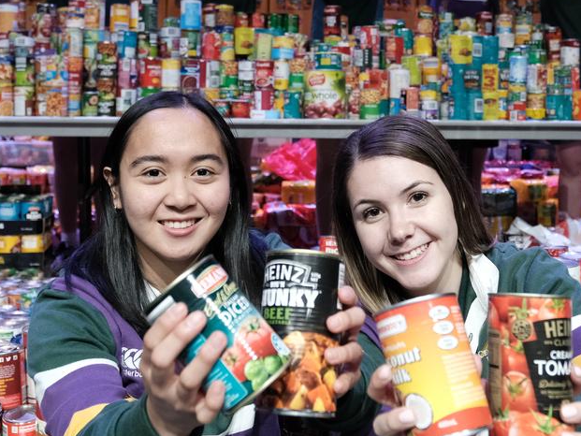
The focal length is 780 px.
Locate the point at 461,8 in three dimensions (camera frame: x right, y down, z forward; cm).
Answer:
(98, -120, 437)

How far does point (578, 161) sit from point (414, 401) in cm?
355

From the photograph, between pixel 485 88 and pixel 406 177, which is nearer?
pixel 406 177

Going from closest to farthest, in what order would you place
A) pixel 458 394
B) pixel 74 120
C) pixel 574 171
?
pixel 458 394 < pixel 74 120 < pixel 574 171

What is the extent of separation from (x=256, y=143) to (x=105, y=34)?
305cm

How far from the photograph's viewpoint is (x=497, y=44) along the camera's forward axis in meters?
3.28

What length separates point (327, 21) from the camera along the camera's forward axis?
3519 millimetres

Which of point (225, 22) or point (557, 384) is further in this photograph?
point (225, 22)

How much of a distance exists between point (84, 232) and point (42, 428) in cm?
180

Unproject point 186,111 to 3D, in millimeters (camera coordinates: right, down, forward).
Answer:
(-180, -185, 1354)

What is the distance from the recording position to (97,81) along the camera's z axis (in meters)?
3.13

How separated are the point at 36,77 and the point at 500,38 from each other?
1959 mm

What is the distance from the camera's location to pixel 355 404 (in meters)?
1.25

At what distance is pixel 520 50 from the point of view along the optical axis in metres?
3.28

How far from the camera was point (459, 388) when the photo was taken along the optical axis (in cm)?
95

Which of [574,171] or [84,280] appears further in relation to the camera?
[574,171]

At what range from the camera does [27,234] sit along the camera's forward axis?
368 centimetres

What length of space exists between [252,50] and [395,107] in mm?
641

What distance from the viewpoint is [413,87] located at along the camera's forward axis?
317cm

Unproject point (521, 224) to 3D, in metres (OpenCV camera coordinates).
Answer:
(1.00, 0.03, 3.34)

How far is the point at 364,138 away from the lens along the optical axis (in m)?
1.44

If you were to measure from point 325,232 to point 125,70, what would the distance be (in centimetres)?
136

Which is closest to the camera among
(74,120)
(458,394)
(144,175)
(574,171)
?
(458,394)
